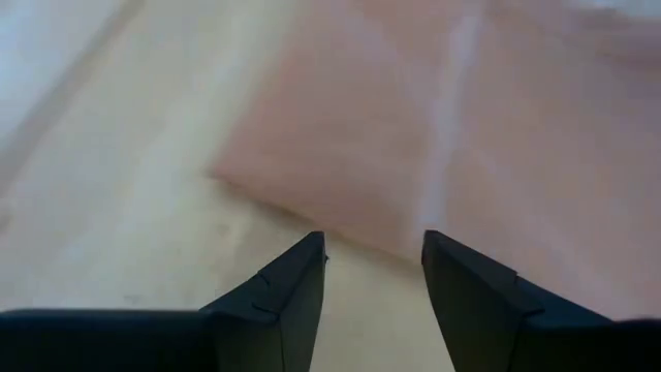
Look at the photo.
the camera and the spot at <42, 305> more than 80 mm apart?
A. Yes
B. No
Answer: A
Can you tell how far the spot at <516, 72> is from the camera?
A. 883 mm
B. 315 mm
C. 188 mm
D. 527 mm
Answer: C
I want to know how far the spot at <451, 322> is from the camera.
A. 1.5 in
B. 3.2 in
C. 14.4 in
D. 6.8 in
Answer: B
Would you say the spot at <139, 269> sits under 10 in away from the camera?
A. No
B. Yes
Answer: B
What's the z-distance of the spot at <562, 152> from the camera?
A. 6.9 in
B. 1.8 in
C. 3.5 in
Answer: A
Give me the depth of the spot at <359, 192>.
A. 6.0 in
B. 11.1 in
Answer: A
